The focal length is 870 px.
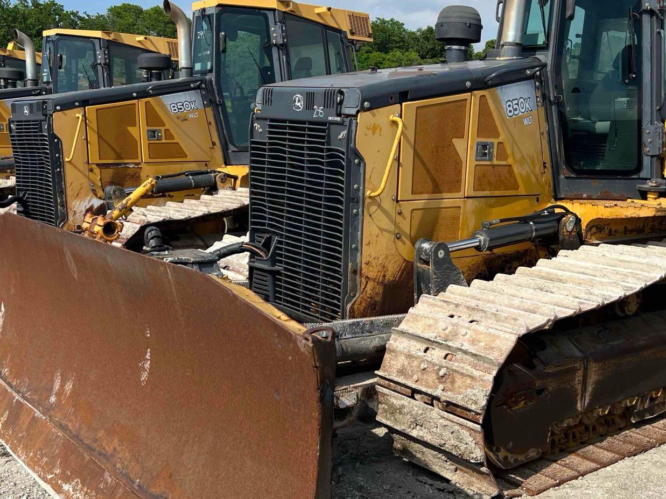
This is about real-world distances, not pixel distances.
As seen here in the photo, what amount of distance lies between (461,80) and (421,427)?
80.8 inches

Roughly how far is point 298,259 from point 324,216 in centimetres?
37

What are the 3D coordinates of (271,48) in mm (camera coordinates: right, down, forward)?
(-635, -2118, 9351)

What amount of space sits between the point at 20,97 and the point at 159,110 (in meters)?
5.44

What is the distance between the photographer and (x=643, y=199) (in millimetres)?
5416

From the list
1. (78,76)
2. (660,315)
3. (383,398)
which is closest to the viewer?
(383,398)

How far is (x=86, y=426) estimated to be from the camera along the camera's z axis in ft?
13.9

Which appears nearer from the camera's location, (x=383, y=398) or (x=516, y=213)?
(x=383, y=398)

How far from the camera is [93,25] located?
145 feet

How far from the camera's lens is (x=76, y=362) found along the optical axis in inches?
178

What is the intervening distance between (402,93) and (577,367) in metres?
1.75

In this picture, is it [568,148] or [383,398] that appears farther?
[568,148]

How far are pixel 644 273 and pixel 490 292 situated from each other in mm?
894

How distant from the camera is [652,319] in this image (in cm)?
509

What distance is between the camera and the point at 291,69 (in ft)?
30.9

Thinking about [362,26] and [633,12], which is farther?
[362,26]

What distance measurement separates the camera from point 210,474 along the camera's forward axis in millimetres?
3442

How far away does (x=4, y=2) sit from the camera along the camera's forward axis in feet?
140

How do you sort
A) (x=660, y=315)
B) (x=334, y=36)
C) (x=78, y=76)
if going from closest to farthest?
(x=660, y=315) → (x=334, y=36) → (x=78, y=76)

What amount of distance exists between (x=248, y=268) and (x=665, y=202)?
265 cm

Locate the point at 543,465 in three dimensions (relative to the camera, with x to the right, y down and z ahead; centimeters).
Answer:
(109, 112, 437)

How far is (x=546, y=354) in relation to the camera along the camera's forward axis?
439 cm

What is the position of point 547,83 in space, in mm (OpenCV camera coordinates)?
(1329, -1029, 5340)
